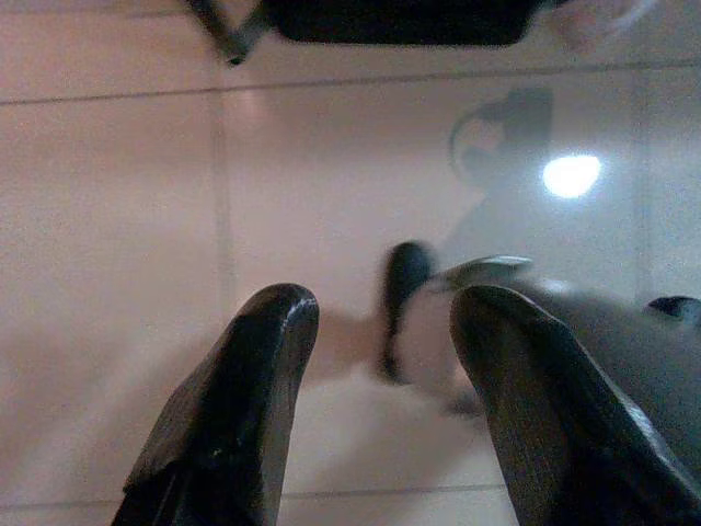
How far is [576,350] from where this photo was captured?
7.1cm

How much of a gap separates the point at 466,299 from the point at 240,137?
22.09 inches

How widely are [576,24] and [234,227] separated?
0.520 m

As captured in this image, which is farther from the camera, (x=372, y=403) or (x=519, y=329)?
(x=372, y=403)

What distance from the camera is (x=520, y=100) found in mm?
592

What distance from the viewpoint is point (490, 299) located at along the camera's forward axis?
93 mm

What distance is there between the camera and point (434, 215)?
0.605 metres

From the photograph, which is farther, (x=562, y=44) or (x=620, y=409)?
(x=562, y=44)

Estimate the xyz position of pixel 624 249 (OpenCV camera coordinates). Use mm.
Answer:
(369, -17, 606)

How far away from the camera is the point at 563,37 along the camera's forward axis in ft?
1.892

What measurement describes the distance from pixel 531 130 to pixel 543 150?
31 millimetres

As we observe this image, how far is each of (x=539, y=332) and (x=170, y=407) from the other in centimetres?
6.0

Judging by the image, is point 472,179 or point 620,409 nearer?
point 620,409

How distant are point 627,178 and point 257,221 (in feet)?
1.654

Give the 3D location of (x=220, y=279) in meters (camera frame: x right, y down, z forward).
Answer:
(-0.186, 0.025, 0.624)

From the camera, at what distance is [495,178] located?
60.3 centimetres

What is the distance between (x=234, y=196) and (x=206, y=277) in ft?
0.394

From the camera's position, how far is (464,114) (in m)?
0.595

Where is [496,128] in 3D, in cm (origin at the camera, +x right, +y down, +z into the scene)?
(19.1, -17.8, 59.6)

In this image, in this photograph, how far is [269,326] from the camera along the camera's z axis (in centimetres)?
7.6

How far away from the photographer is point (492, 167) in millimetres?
602
